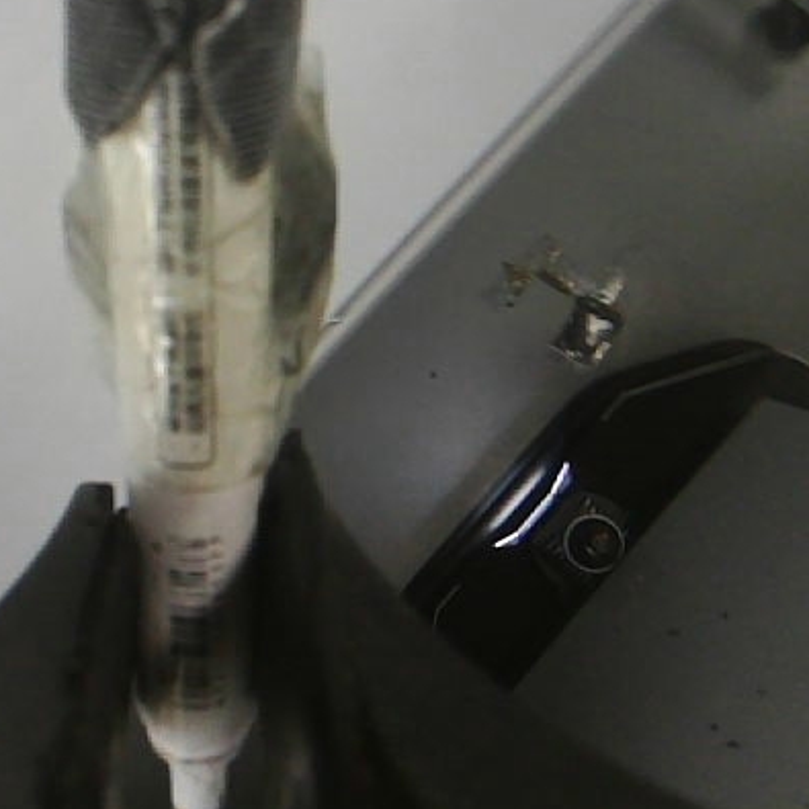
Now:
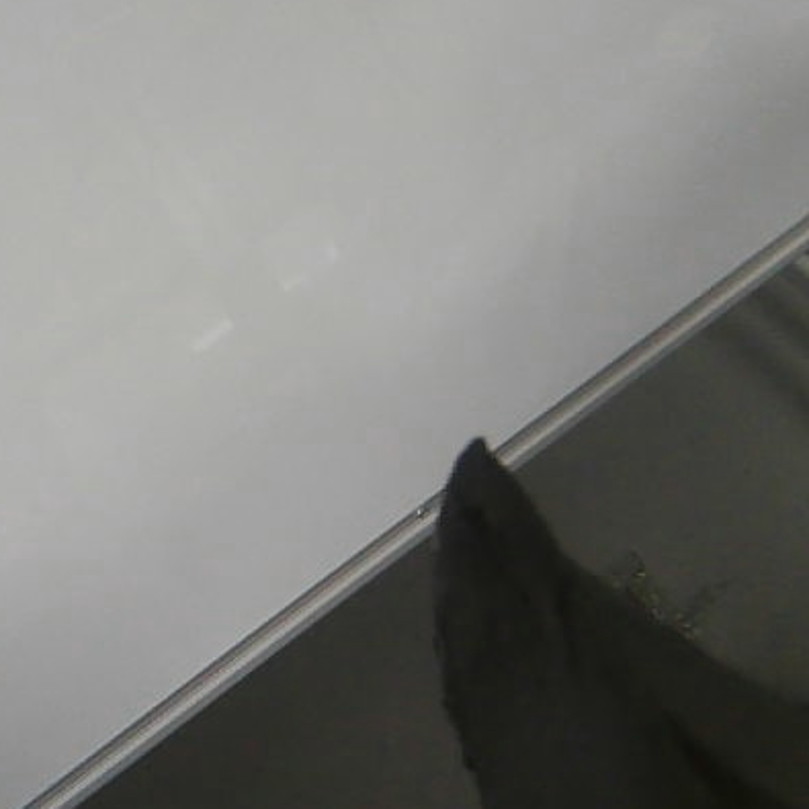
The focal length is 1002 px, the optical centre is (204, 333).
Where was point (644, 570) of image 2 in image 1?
[554, 249]
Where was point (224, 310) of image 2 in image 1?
[64, 180]
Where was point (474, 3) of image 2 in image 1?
out of view
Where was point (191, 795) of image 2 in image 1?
hidden
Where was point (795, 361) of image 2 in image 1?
[687, 2]
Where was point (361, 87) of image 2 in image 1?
out of view
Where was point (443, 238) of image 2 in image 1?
[308, 26]
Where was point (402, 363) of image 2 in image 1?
hidden
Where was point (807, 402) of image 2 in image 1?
[701, 44]
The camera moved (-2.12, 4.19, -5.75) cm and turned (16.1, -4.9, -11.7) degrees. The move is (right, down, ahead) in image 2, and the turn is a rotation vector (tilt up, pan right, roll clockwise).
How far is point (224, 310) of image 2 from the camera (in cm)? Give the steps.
Match in image 1: (64, 180)
Lens distortion: small
With the camera's turn undone = (64, 180) rotated by (-16.1, 4.9, 11.7) degrees = (156, 446)
Disparity in y = 446 - 310 = 136 px
Pixels from centre = 446 - 333 = 113 px
Depth = (focal length × move down - pixels from centre × move ahead) / disparity = (1002 × 4.19 - 113 × (-5.75)) / 136 = (4198.38 - (-649.75)) / 136 = 4848.13 / 136 = 35.6 cm
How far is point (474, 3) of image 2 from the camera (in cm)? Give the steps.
Match in image 1: out of view, so can't triangulate
Estimated depth ≈ 34.7 cm
